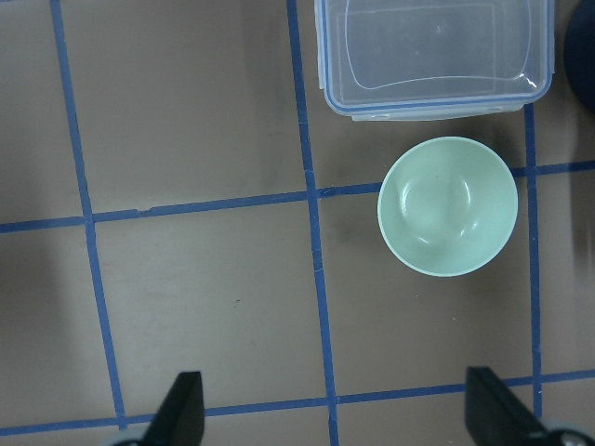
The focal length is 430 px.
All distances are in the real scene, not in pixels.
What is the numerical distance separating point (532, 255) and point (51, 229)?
53.1 centimetres

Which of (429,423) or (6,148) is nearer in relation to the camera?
(6,148)

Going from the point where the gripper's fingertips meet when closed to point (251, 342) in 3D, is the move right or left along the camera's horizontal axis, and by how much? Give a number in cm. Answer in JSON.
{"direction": "left", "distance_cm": 7.0}

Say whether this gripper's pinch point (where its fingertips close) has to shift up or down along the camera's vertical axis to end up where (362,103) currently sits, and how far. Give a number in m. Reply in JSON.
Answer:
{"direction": "up", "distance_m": 0.164}

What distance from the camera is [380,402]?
0.499 meters

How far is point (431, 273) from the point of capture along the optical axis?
0.420 metres

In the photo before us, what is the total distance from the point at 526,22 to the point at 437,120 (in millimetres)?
118

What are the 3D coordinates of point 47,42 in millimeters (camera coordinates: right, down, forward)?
(-266, -185, 445)

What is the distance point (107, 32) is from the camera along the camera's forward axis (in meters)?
0.444

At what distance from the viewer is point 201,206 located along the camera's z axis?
1.537ft

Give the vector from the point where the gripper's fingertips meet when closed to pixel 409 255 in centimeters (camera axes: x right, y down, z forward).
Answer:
(9.7, -2.4, 27.5)

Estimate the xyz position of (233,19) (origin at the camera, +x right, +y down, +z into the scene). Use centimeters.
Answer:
(-7.2, -20.7, 44.4)

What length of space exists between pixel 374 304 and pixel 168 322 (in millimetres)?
233

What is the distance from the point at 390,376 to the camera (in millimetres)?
495

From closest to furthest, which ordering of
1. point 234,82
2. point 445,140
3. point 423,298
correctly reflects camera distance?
1. point 445,140
2. point 234,82
3. point 423,298

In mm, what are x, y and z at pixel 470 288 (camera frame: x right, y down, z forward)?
(188, 77, 482)

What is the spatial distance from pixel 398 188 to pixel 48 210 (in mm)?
379

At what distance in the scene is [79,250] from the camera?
1.552 feet

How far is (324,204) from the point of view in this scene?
0.469 metres

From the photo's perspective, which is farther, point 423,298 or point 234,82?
point 423,298

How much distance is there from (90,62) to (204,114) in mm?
129

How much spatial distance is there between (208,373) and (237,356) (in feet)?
0.130

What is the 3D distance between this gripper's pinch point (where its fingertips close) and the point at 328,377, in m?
0.357

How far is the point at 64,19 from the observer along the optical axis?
442 millimetres

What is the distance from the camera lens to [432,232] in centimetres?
46.7

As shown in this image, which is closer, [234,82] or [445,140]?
[445,140]

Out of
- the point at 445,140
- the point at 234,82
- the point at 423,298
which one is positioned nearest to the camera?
the point at 445,140
